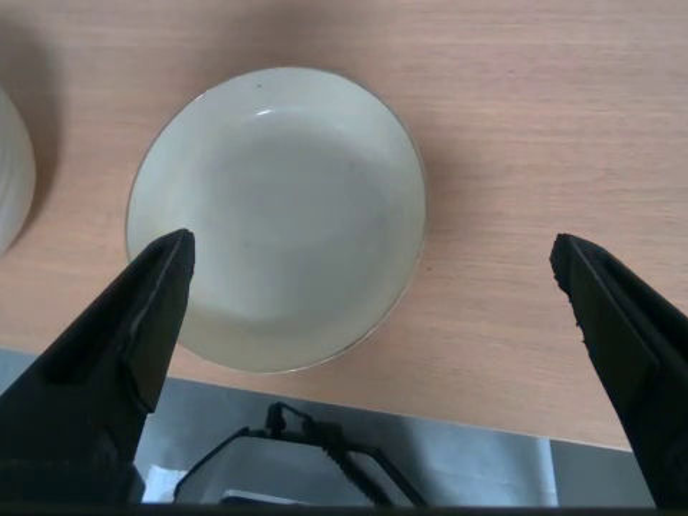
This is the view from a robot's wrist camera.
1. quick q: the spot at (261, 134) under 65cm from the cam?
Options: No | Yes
Yes
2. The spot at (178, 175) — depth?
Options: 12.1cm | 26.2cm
26.2cm
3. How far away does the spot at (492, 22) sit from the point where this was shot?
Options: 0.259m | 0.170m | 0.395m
0.259m
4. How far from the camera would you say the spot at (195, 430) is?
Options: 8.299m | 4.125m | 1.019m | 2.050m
1.019m
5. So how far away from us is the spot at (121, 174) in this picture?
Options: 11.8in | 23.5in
11.8in
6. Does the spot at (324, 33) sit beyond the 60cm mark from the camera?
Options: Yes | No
No
